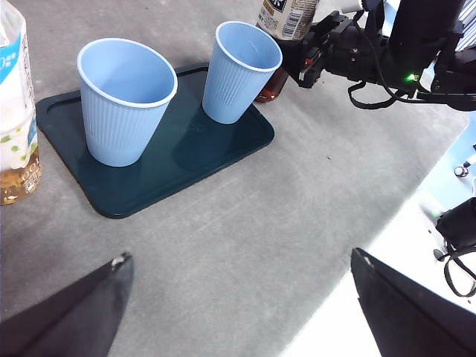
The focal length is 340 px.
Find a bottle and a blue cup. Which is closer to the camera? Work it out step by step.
Bottle: pixel (20, 170), depth ≈ 27.9 cm
Blue cup: pixel (128, 81), depth ≈ 34.4 cm
Depths: 27.9 < 34.4
Closer to the camera: bottle
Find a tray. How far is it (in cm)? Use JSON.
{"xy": [190, 146], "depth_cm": 42.1}
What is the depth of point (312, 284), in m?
0.39
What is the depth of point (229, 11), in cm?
63.9
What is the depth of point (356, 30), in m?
0.41
